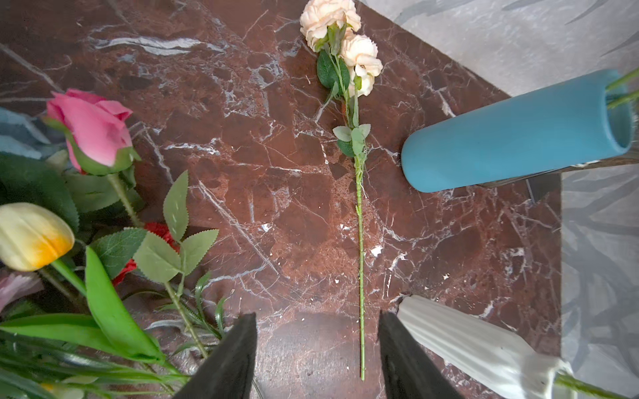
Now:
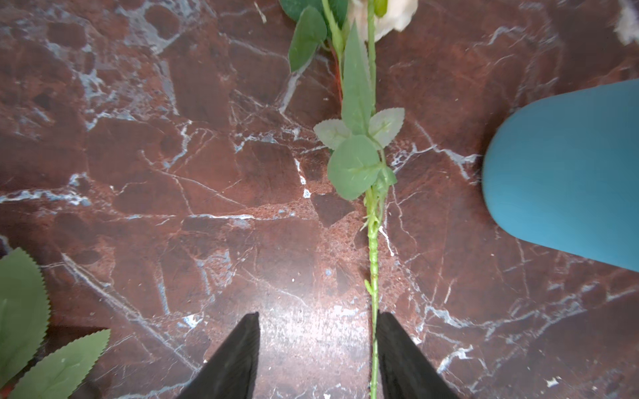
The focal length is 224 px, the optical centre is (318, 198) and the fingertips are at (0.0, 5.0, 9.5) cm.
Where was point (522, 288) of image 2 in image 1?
[424, 221]
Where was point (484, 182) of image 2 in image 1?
[402, 165]
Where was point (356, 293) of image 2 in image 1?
[350, 217]
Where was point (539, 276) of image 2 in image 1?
[431, 215]
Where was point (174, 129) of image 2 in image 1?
[267, 123]
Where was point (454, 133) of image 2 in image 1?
[388, 142]
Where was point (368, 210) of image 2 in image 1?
[357, 169]
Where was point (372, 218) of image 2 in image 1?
[359, 171]
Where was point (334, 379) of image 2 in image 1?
[340, 270]
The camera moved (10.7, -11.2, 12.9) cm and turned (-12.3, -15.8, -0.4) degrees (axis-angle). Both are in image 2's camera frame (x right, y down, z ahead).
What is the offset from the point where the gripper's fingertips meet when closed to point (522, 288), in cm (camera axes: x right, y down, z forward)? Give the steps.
Match in image 1: (424, 221)
Lens distortion: small
With the camera's turn undone = (424, 221) rotated by (12.3, 15.8, 0.4) degrees = (514, 173)
Parallax in y = 173 − 288 = -115 px
Pixels from centre = 173 − 198 = -25 px
Depth = (focal length × move down − pixels from centre × move ahead) / parallax = (224 × (-11.2) − (-25) × 12.9) / (-115) = (-2508.8 − (-322.5)) / (-115) = -2186.3 / (-115) = 19.0 cm
Right of the camera ≈ 17.4 cm
Down from the camera ≈ 7.2 cm
Offset = (right, down, depth) − fingertips = (17.4, 7.2, 19.0) − (0.0, 5.0, 9.5) = (17.4, 2.2, 9.5) cm
Would closing now pinch that exact spot? no
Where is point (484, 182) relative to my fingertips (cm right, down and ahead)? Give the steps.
Match in image 1: (402, 165)
Lens distortion: small
With the camera's turn undone = (402, 165) rotated by (12.3, 15.8, 0.4) degrees = (492, 104)
Parallax in y = 104 − 182 = -78 px
Pixels from centre = 104 − 198 = -94 px
Depth = (focal length × move down − pixels from centre × move ahead) / parallax = (224 × (-11.2) − (-94) × 12.9) / (-78) = (-2508.8 − (-1212.6)) / (-78) = -1296.2 / (-78) = 16.6 cm
Right of the camera = (x − centre x) × depth / focal length = (484 − 318) × 16.6 / 224 = 12.3 cm
Down from the camera = (y − centre y) × depth / focal length = (182 − 198) × 16.6 / 224 = -1.2 cm
Offset = (right, down, depth) − fingertips = (12.3, -1.2, 16.6) − (0.0, 5.0, 9.5) = (12.3, -6.2, 7.1) cm
Would closing now pinch that exact spot? no
